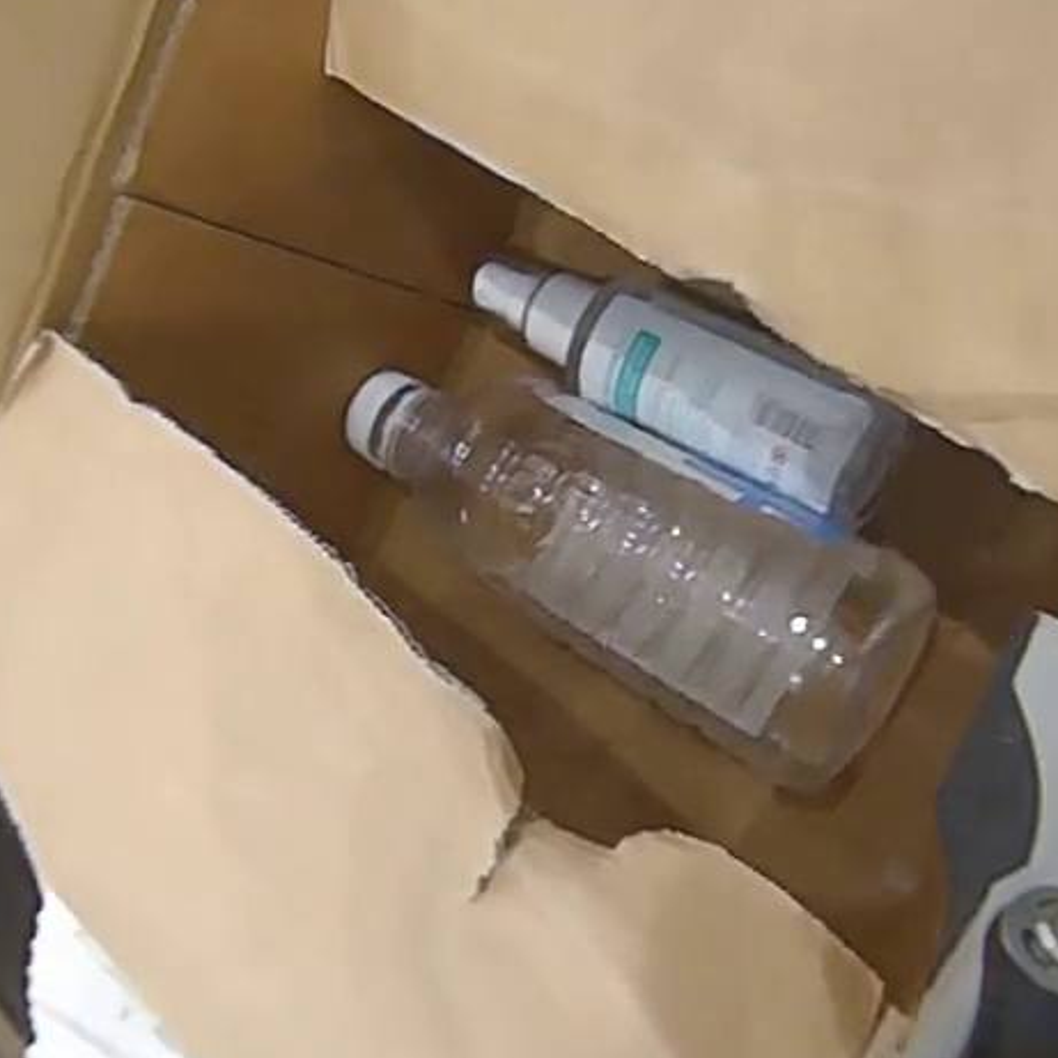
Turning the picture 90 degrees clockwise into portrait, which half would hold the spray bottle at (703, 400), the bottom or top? bottom
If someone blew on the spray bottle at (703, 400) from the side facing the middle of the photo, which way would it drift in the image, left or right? right
